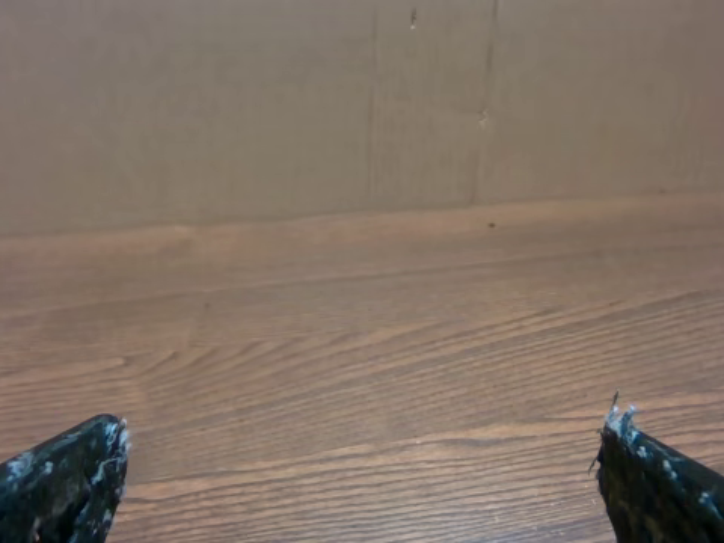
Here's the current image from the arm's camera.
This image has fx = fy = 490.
The camera is separated from pixel (202, 214) by 59.8 centimeters.
Looking through the camera, pixel (213, 495) is about 27.6 centimeters away.
Pixel (456, 153) sits 62.9 centimeters from the camera.
Comparing pixel (590, 319) with pixel (364, 95), the object at greater depth is pixel (364, 95).
In this photo, of pixel (542, 26) and pixel (44, 394), the more distant one is pixel (542, 26).
The segment joining pixel (44, 394) and pixel (213, 495) has a length of 16.0 centimeters.
Pixel (590, 319) and pixel (456, 153) sit about 28.8 centimeters from each other.
